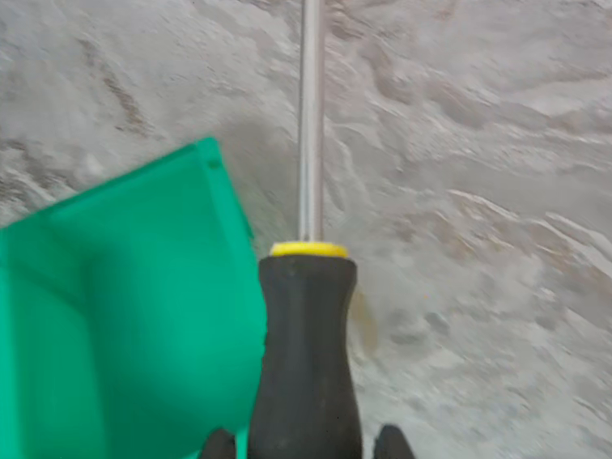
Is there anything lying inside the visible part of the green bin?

No, it looks empty.

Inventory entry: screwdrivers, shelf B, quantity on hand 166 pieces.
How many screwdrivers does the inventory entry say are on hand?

166 pieces

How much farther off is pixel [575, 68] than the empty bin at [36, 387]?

8.7 centimeters

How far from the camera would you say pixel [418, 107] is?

36.3 centimeters

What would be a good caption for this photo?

A screwdriver with a black and yellow handle is held above a marbled surface beside an empty green bin.

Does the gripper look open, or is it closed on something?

Closed on the handle.

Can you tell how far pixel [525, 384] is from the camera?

28.2 centimeters

